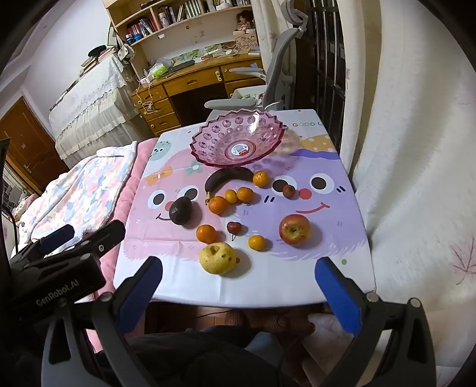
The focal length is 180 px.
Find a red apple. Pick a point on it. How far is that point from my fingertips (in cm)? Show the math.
Where the fingertips would meet: pixel (240, 255), depth ≈ 12.9 cm
Red apple: pixel (294, 230), depth ≈ 33.8 cm
Ahead = object depth - fingertip depth = 33.8 - 12.9 = 20.9 cm
Right of the fingertips ≈ 10.7 cm
Down from the fingertips ≈ 1.2 cm
Distance = √(ahead² + right² + down²) = √(20.9² + 10.7² + 1.2²) = 23.5 cm
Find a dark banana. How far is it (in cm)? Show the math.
Pixel: (228, 177)
Edges: (204, 188), (249, 169)
Span in the image = √((249 - 204)² + (188 - 169)²) = 49 px
Real span ≈ 12.8 cm
Depth = focal length × real span / span in the image = 180 × 12.8 / 49 = 47.0 cm
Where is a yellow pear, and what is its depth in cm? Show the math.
Pixel: (217, 257)
Edges: (199, 261), (235, 256)
Span in the image = √((235 - 199)² + (261 - 256)²) = 36 px
Real span ≈ 7.1 cm
Depth = focal length × real span / span in the image = 180 × 7.1 / 36 = 35.5 cm
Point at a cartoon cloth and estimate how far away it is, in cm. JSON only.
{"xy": [297, 277], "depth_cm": 33.2}
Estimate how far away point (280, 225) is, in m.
0.353
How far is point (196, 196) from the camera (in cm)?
49.2
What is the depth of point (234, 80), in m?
1.169
